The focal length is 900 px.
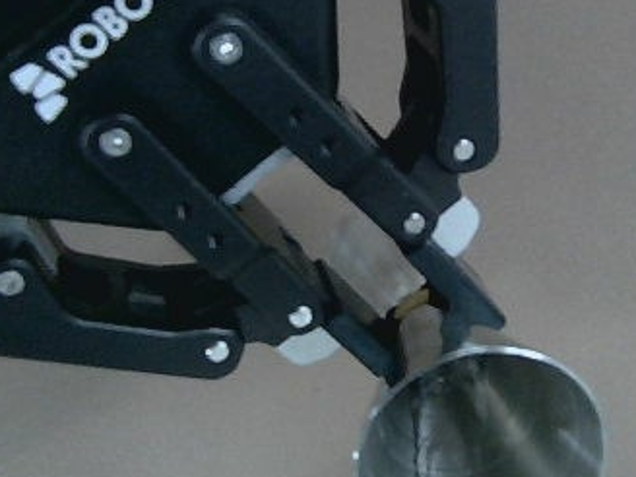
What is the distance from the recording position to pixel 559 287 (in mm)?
326

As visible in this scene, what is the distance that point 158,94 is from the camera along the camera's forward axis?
0.512ft

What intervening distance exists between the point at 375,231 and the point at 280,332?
0.134 ft

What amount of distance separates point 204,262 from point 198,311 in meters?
0.02

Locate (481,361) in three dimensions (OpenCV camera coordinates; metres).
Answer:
(0.034, 0.026, 0.185)

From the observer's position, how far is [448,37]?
0.16 meters

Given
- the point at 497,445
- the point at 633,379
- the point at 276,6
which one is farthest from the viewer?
the point at 633,379

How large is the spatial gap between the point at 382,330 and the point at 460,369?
0.02 m

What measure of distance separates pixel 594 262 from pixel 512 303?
3.4cm

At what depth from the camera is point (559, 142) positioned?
325 mm

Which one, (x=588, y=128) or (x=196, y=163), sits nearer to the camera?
(x=196, y=163)

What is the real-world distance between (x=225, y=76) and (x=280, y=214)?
18.8 cm

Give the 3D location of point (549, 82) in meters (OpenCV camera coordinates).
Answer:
(0.086, -0.058, 0.325)

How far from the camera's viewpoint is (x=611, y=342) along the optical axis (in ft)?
1.06

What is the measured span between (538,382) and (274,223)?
0.06 meters

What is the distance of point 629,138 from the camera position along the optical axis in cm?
32.1

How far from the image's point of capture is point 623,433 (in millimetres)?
324

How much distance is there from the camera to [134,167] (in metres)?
0.16

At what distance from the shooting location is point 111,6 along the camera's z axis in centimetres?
14.7

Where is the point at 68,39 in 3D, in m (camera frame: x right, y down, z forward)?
(-0.039, -0.032, 0.148)

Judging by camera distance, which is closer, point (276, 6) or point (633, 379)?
point (276, 6)

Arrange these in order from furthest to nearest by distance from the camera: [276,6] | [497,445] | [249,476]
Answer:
[249,476]
[497,445]
[276,6]

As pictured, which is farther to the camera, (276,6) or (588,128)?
(588,128)
